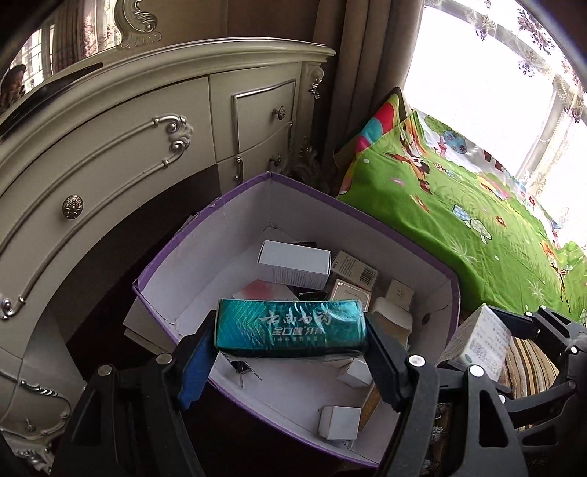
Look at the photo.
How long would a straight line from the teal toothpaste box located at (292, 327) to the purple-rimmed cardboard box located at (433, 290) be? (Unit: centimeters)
26.4
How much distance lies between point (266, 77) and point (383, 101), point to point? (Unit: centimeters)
25.3
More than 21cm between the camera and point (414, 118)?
yes
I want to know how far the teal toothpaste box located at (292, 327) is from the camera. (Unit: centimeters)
9.7
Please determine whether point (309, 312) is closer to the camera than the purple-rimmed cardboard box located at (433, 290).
yes
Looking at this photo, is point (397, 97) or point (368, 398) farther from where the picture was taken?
point (397, 97)
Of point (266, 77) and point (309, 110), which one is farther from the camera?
point (309, 110)
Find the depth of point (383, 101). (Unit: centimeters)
37.1
